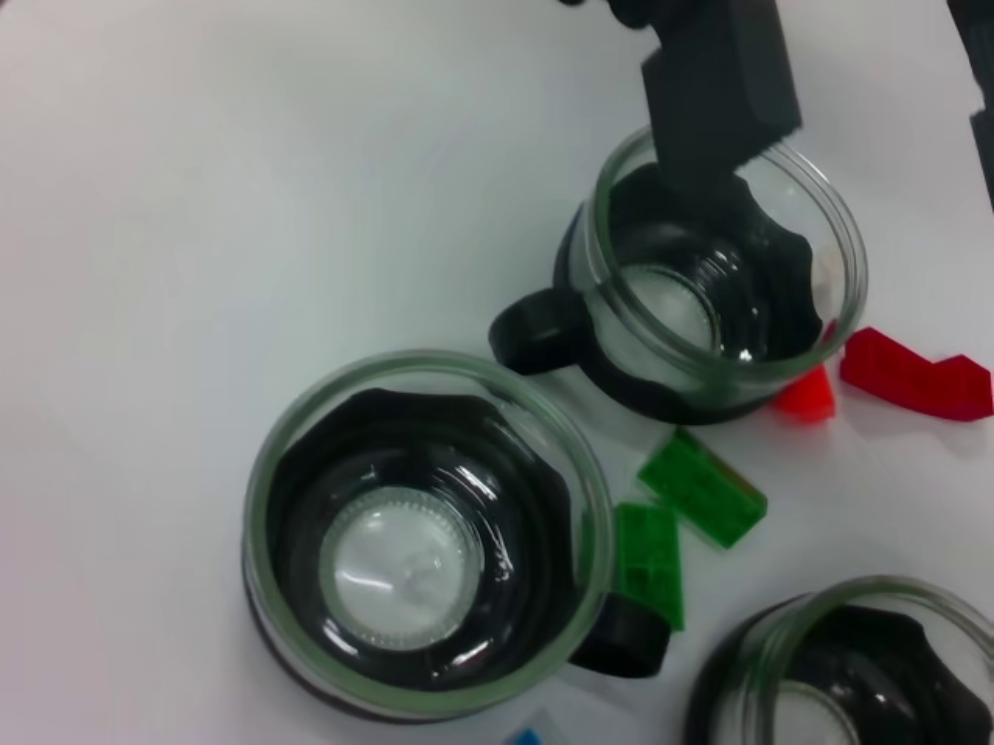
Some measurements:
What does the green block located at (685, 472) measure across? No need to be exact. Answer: 0.02 meters.
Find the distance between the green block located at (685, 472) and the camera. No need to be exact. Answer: 0.26 meters.
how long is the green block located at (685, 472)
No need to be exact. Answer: 0.03 meters.
